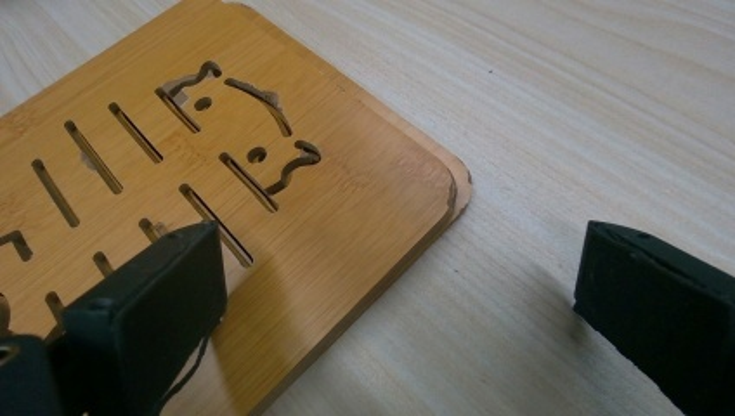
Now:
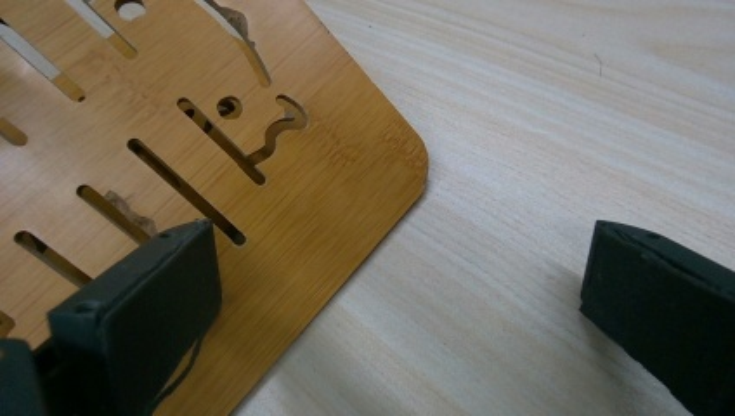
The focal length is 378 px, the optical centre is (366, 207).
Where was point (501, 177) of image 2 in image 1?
hidden
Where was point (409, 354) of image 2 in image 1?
out of view
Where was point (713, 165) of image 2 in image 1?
out of view
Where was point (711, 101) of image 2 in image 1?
out of view
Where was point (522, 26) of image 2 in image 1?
[679, 104]
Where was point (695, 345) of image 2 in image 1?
on the gripper
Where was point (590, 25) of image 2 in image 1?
out of view
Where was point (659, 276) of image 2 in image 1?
on the gripper
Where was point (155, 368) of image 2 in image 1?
on the gripper
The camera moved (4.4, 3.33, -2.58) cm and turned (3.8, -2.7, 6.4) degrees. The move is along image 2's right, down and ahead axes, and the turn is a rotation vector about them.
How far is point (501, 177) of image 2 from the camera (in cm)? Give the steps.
Match in image 1: hidden, so can't triangulate
Depth: about 11.8 cm
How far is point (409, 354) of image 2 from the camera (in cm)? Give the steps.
Match in image 1: out of view, so can't triangulate
Depth: about 9.9 cm
